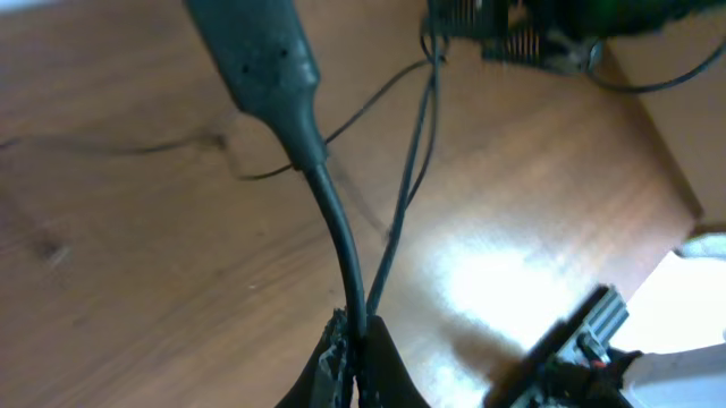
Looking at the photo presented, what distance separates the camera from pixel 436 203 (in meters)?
0.55

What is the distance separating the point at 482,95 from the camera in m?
0.62

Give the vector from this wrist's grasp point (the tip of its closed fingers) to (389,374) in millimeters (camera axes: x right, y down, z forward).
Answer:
(6, -4, -30)

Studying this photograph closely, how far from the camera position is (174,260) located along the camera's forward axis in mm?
417

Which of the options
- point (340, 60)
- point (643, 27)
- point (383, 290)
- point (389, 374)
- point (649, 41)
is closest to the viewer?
point (389, 374)

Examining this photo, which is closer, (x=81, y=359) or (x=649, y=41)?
(x=81, y=359)

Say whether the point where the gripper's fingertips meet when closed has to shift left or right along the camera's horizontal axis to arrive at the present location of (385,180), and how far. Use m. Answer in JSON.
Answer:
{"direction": "right", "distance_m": 0.031}

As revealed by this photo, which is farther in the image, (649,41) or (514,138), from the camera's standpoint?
(649,41)

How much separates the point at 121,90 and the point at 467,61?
51.4 cm

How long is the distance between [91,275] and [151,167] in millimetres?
133

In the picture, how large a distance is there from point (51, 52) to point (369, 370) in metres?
0.54

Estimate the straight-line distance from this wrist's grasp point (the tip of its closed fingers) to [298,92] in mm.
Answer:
62

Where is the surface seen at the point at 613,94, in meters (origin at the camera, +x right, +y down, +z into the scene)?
(0.510, -0.225, 0.746)

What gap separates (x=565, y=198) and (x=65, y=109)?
0.74 m

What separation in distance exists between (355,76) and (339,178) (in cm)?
16.0

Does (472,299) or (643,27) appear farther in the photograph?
(472,299)

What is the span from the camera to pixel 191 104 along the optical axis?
1.495 ft

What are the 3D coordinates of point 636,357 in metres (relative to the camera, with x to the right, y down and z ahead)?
(0.326, 0.182, 0.435)

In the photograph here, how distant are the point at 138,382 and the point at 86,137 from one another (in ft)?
0.90

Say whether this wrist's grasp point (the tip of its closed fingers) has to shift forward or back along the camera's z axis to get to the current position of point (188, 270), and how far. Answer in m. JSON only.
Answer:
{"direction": "forward", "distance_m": 0.325}

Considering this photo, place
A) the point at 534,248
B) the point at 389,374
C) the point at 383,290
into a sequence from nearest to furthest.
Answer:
the point at 389,374, the point at 383,290, the point at 534,248

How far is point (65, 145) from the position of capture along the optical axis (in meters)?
0.40

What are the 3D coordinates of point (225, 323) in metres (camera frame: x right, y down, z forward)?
(-0.160, 0.137, 0.424)

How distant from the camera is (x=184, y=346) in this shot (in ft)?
1.33

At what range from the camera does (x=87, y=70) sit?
0.42 m

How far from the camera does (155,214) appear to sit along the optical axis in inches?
16.51

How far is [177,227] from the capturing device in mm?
424
